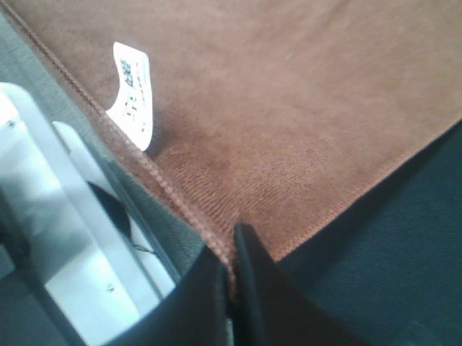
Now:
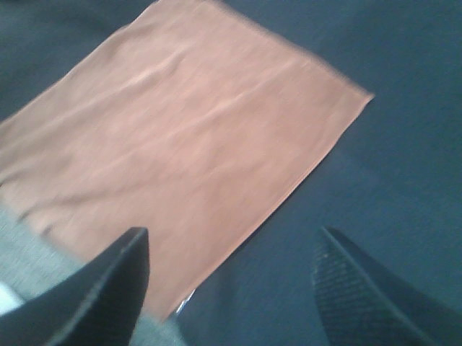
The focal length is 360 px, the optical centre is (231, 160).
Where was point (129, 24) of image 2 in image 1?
out of view
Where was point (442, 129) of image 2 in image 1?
out of view
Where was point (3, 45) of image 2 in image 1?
out of view
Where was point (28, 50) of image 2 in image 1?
out of view
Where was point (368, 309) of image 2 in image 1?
on the gripper
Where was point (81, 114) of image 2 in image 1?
out of view
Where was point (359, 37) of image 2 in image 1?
out of view
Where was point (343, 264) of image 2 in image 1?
on the gripper
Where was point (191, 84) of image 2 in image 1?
out of view
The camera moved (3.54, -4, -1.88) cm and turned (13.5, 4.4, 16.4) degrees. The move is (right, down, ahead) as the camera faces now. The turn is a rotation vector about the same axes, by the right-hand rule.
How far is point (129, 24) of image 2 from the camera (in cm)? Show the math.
Same point in image 1: out of view, so can't triangulate
Depth by eye ≈ 44.3 cm
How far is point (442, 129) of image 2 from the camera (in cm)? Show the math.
Same point in image 1: out of view, so can't triangulate
Depth by eye ≈ 39.9 cm
